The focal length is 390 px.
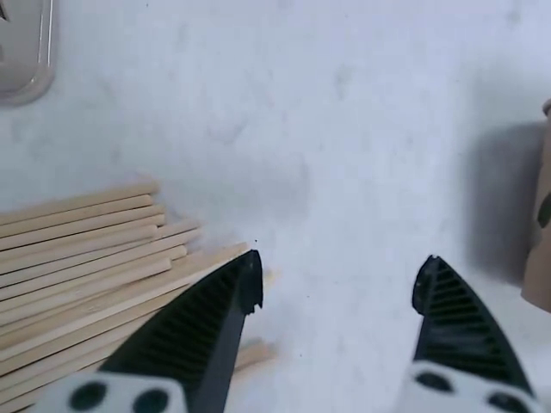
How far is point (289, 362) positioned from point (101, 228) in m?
0.11

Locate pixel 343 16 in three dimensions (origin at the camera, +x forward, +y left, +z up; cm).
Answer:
(19.8, -3.0, 9.7)

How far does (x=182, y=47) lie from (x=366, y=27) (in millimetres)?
94

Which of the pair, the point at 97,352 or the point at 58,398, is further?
the point at 97,352

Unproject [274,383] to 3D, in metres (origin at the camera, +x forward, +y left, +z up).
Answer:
(0.187, 0.005, -0.085)

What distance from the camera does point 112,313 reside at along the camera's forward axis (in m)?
0.17

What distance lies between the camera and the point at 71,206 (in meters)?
0.18

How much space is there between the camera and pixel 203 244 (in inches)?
7.42

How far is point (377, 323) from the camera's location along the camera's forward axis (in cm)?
19.1

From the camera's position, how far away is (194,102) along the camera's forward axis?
19.2 centimetres

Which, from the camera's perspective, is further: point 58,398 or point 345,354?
point 345,354

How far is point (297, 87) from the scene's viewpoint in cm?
19.5

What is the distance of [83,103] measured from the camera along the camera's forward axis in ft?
0.62

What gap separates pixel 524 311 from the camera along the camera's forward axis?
195 millimetres

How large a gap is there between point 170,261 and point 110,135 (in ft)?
0.23

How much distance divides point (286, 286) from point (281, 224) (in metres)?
0.03

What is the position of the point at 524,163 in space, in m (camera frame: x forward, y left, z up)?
(0.199, -0.123, 0.022)

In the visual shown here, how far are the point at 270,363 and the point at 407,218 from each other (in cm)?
9.8

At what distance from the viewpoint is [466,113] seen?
199 mm

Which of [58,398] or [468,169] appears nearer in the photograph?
[58,398]

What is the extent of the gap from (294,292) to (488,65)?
0.501 ft
